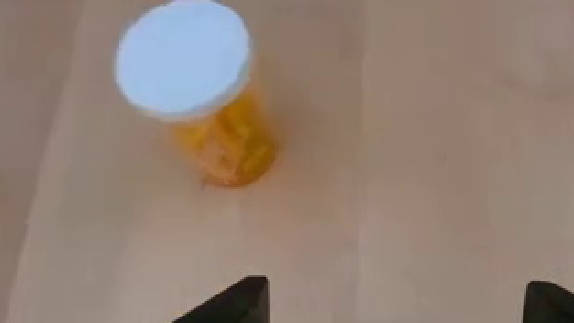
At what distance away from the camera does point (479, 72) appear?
0.829 ft

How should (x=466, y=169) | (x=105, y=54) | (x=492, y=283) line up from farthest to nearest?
1. (x=105, y=54)
2. (x=466, y=169)
3. (x=492, y=283)

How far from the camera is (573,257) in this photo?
21.0cm

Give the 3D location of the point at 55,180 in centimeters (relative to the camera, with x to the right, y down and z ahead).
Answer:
(-9.9, 0.9, 26.7)

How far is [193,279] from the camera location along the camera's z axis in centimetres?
23.4

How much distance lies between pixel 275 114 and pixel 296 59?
29 millimetres

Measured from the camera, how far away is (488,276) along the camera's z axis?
0.698ft

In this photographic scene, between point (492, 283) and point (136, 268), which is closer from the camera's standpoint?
point (492, 283)

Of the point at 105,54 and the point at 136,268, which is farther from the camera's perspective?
the point at 105,54

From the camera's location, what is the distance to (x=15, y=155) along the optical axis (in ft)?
0.909

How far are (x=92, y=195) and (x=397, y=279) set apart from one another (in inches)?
5.25

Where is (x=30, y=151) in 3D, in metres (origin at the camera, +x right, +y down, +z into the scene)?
(-0.113, -0.004, 0.277)

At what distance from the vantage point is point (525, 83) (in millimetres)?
246

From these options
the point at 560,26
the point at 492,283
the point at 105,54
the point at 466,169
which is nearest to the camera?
the point at 492,283

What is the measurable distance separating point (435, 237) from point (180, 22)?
0.120 m

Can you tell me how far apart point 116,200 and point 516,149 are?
6.57 inches

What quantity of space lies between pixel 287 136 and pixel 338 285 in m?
0.069

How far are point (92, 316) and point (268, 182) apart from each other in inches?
3.40

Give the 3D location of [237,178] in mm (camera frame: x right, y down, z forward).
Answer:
(-19, 7, 241)

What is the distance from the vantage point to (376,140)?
0.247m

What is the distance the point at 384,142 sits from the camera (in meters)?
0.246

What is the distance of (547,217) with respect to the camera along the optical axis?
218mm
